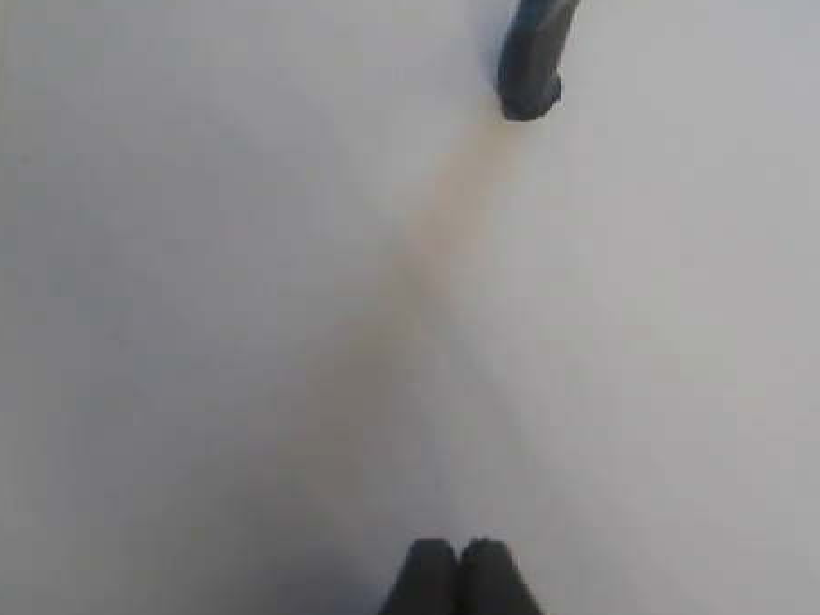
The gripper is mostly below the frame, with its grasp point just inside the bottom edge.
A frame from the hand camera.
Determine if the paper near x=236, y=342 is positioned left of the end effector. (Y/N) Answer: Y
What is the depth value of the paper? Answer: about 135 mm
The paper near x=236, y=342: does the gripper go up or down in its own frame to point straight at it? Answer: up
